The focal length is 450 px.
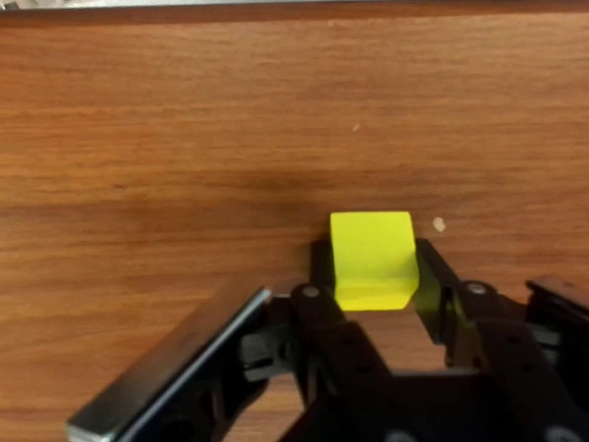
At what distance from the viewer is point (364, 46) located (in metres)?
0.152

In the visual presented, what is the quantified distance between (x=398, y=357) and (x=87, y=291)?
127mm

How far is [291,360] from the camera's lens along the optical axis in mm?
122

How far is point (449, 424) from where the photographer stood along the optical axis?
7.9 cm

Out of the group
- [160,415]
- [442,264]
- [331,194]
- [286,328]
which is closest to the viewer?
[160,415]

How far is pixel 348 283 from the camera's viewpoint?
151mm

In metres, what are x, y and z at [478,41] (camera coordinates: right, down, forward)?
(0.063, -0.061, 0.152)

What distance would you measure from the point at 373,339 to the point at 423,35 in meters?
0.116

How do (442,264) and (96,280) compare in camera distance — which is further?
(96,280)

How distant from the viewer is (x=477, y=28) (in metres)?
0.151

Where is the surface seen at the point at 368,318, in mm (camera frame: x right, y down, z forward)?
(30, 39, 180)

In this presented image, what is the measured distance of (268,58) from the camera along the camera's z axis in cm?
15.3

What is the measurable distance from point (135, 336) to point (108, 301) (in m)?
0.018

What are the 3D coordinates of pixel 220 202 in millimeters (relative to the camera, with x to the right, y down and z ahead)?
(-27, -7, 167)

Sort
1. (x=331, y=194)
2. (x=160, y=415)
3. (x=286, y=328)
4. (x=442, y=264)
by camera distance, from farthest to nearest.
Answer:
(x=331, y=194), (x=442, y=264), (x=286, y=328), (x=160, y=415)

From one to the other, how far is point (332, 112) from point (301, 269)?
0.198 feet

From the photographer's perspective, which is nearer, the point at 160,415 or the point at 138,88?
the point at 160,415

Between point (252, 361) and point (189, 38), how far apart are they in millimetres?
106

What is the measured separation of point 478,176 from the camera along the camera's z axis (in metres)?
0.166

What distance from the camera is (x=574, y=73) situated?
6.14 inches

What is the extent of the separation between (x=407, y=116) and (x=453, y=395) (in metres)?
0.102

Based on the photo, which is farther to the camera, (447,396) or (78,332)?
(78,332)

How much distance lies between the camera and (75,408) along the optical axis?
0.627 ft
